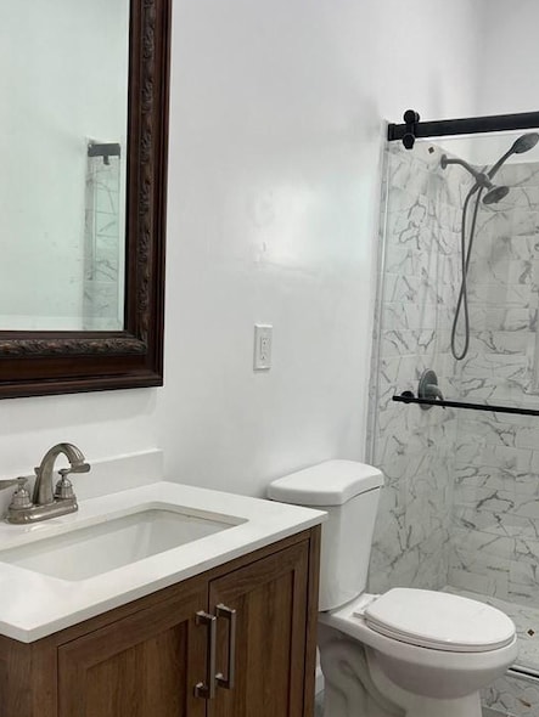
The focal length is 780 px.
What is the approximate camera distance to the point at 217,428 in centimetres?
202

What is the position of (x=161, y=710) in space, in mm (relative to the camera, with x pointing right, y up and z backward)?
(-173, -563, -1224)

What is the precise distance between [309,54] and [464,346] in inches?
45.9

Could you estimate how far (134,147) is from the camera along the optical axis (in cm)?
170

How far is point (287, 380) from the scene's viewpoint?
2.29 metres

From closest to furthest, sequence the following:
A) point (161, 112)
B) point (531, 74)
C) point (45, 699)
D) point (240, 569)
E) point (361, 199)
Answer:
point (45, 699), point (240, 569), point (161, 112), point (361, 199), point (531, 74)

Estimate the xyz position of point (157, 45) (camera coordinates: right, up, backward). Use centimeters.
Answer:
(-24, 67, -173)

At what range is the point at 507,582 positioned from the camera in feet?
9.77

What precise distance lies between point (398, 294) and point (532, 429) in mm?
690

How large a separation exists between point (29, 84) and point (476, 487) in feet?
7.22

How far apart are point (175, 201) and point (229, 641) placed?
1.00m

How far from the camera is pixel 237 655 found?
139cm

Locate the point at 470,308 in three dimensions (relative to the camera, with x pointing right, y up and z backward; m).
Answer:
(0.73, 0.18, -2.83)

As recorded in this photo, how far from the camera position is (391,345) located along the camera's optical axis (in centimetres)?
281

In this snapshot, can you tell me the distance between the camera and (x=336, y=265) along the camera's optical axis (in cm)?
251

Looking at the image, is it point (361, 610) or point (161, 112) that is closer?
point (161, 112)

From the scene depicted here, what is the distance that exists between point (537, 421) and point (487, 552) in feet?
1.97

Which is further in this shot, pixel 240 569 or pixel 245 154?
pixel 245 154

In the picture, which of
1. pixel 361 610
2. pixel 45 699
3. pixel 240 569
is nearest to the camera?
pixel 45 699

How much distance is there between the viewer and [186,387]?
75.2 inches

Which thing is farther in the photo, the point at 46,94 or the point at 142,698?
the point at 46,94

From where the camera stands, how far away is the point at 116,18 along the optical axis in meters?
1.66

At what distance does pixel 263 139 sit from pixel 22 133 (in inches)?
30.7
